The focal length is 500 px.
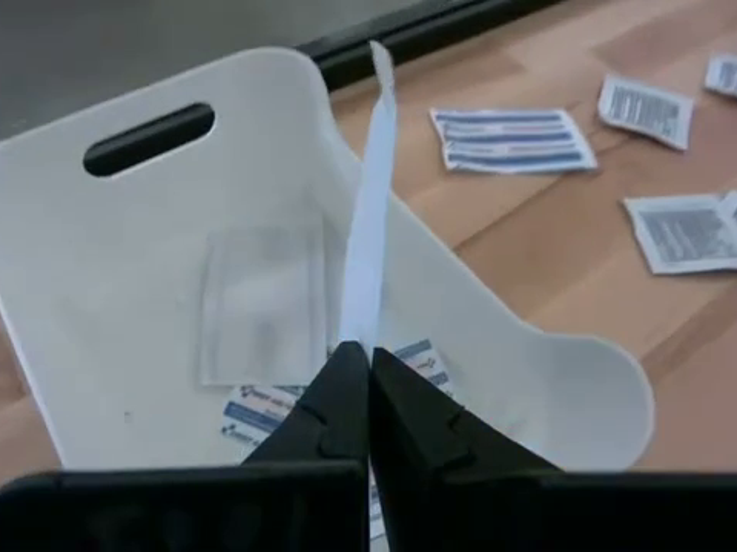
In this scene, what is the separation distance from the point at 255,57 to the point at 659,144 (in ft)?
0.816

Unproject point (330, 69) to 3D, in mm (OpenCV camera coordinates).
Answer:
(-24, -126, 303)

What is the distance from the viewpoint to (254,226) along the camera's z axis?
0.792 feet

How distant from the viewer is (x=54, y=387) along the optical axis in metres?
0.182

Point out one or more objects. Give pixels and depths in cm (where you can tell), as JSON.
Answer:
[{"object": "blue-and-white strip", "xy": [367, 229]}, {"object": "white tray", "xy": [106, 229], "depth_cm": 20.8}]

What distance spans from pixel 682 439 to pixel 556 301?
0.243 ft

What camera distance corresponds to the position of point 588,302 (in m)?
0.245

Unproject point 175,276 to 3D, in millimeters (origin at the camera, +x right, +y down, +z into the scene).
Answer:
(-89, 0, 222)

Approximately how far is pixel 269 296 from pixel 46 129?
0.108 meters

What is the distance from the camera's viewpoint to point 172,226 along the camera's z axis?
22.5cm

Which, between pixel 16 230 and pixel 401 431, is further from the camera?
pixel 16 230

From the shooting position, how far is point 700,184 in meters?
0.298

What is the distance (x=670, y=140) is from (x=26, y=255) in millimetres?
349

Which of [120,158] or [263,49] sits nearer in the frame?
[263,49]

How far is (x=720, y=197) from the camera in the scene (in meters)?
0.294

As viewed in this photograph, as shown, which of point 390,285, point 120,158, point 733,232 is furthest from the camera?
point 733,232

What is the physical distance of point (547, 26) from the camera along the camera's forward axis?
37.6 cm

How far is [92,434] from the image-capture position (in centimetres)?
18.0
